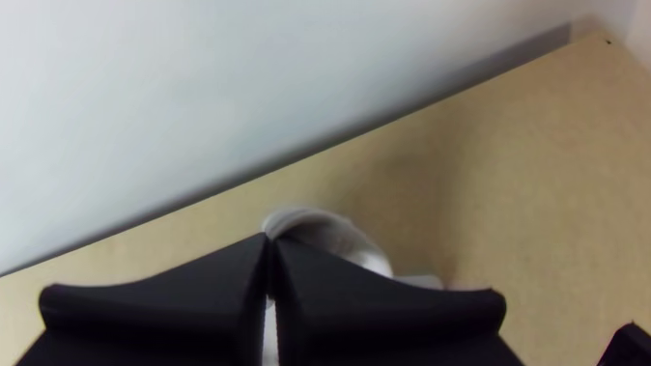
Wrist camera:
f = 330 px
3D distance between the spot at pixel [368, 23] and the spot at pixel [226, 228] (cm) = 20
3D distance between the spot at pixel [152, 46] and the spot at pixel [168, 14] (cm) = 3
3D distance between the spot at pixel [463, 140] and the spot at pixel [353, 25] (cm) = 12
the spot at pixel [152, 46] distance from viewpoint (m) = 0.19
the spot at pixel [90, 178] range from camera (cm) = 26
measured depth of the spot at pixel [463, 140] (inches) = 10
